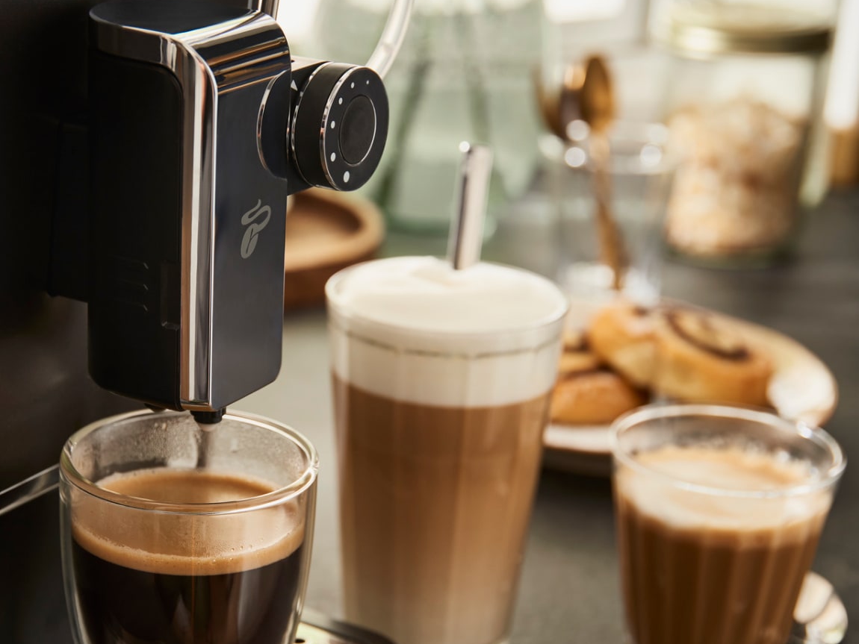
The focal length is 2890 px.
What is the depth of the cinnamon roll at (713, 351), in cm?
126.7
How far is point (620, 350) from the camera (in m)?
1.27
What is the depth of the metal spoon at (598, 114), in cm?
151.5
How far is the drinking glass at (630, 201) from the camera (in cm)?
147.5
